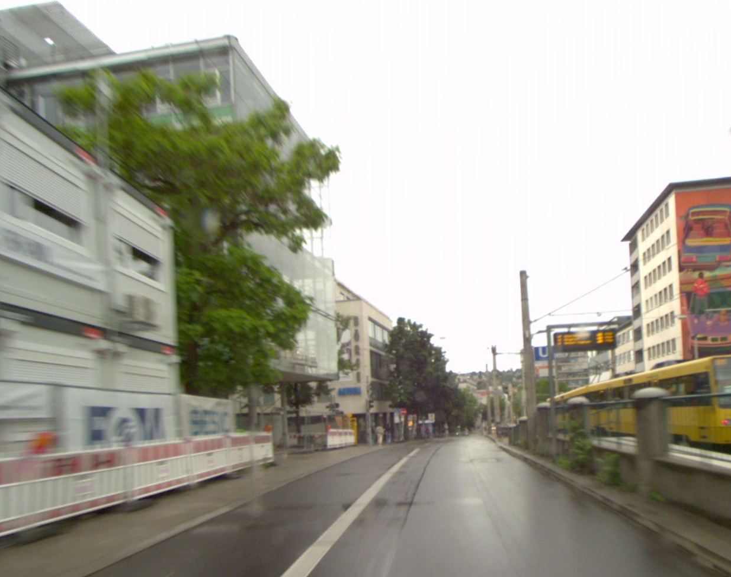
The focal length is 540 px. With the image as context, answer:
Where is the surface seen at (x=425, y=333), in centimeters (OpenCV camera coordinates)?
(631, 457, 5445)

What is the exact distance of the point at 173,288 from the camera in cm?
1288

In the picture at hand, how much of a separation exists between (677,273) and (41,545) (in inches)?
2251

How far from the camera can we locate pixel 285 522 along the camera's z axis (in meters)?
7.99

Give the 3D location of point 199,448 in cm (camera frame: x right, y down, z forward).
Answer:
(-352, 345, 1165)

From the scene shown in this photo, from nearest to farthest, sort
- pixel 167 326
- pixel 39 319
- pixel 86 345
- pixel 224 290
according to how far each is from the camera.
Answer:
pixel 39 319
pixel 86 345
pixel 167 326
pixel 224 290

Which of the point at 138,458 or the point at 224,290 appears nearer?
the point at 138,458

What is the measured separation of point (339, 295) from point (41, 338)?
46.1 m

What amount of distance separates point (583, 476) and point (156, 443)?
28.3ft

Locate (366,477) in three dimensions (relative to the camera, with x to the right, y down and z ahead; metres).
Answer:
(0.06, 4.79, 13.18)

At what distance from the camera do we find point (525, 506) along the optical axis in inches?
327

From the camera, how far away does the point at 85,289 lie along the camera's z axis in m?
9.18

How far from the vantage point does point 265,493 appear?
11.2 m

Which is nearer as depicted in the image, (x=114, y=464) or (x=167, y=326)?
(x=114, y=464)

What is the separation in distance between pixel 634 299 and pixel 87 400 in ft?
229

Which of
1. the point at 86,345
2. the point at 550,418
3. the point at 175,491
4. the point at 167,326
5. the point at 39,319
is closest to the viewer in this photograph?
the point at 39,319

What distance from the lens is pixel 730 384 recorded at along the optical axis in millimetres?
20607

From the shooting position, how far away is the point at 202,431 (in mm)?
12218

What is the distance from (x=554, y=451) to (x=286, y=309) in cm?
901

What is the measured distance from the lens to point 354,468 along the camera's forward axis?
16026mm

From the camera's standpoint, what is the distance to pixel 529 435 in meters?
20.0

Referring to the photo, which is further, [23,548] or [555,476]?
[555,476]

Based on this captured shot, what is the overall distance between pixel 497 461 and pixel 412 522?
10445 millimetres
